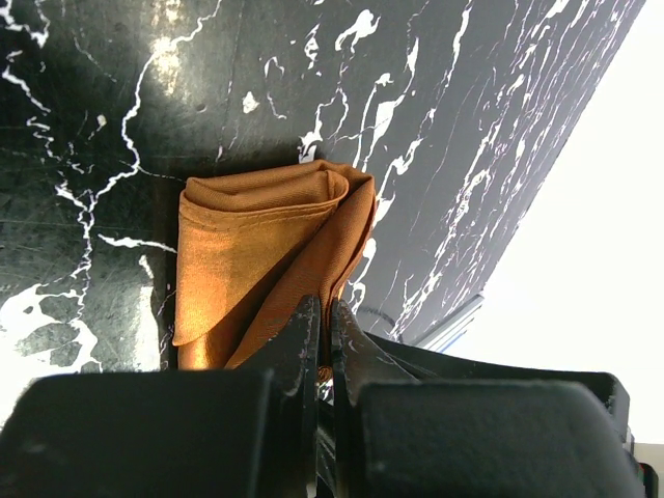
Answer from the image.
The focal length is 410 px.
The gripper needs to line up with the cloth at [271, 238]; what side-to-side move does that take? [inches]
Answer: 0.8in to the left.
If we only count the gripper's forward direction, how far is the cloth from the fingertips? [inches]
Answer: 0.7in.
